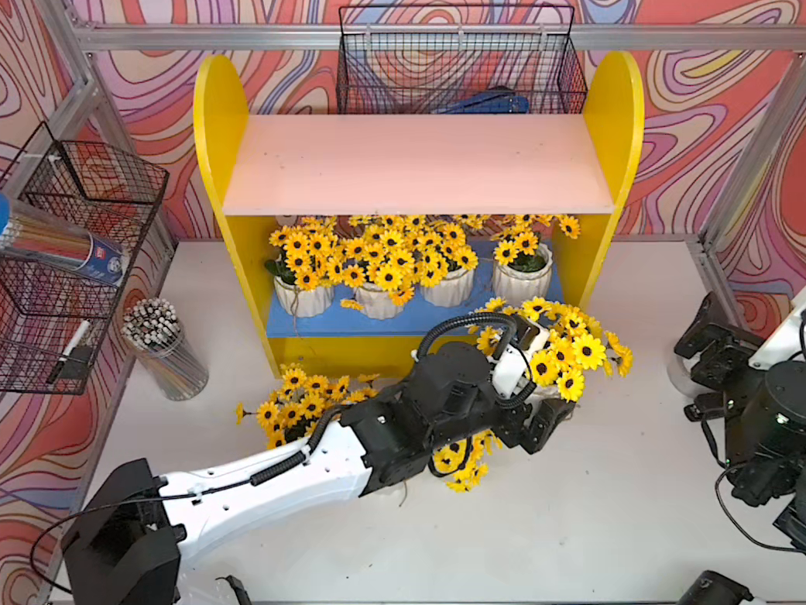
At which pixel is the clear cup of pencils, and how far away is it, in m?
(153, 329), 0.849 m
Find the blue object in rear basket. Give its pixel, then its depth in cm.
(499, 101), 90.4 cm
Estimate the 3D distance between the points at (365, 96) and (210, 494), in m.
0.768
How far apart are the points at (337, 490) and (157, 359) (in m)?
0.507
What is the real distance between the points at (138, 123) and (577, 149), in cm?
77.7
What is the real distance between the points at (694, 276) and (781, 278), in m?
0.168
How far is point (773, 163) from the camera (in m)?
1.060
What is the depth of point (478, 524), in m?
0.847
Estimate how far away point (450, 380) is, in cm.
54.2
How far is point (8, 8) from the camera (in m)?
0.788
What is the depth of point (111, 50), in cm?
93.9
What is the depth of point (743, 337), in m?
0.538
